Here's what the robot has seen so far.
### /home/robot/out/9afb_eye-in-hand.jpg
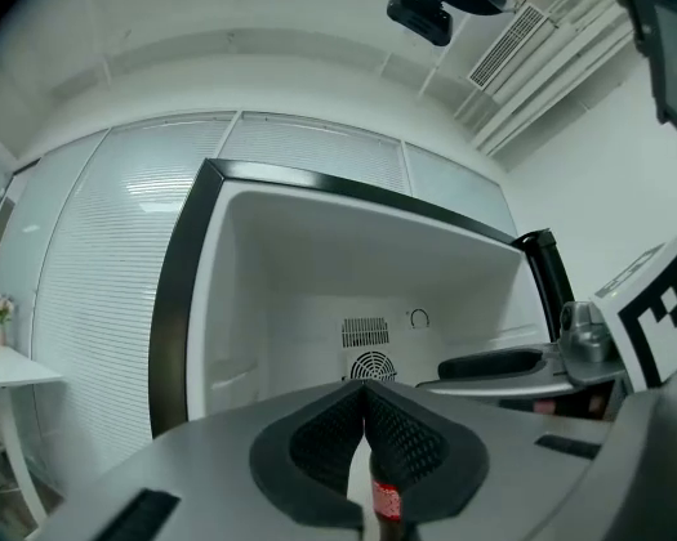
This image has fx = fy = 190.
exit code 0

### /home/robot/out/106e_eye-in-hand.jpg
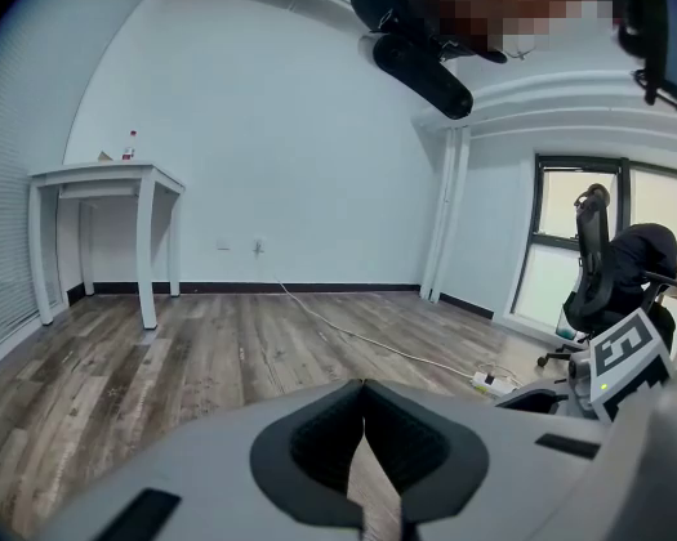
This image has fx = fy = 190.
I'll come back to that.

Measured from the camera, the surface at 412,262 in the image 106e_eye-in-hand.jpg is 2276 mm away.
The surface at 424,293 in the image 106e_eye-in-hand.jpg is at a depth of 2110 mm.
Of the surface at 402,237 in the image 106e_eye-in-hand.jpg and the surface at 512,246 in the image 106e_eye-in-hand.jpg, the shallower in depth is the surface at 512,246 in the image 106e_eye-in-hand.jpg.
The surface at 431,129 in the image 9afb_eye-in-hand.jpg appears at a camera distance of 1402 mm.
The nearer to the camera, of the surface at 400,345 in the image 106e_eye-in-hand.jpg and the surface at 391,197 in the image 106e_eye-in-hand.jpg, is the surface at 400,345 in the image 106e_eye-in-hand.jpg.
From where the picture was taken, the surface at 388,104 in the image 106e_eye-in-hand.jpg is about 1658 mm away.
